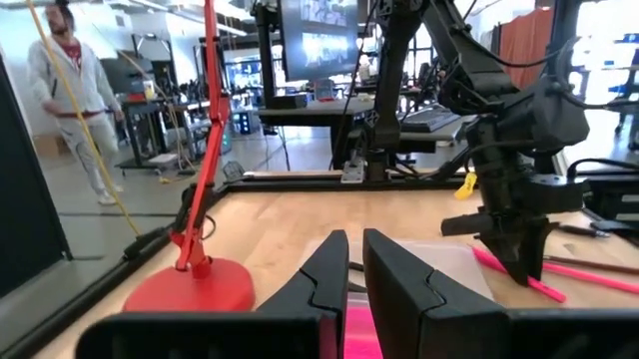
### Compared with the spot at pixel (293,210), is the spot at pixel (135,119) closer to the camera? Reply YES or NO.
NO

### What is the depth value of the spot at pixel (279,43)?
1.3 m.

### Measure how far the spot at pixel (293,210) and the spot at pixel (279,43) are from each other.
It comes to 0.9 m.

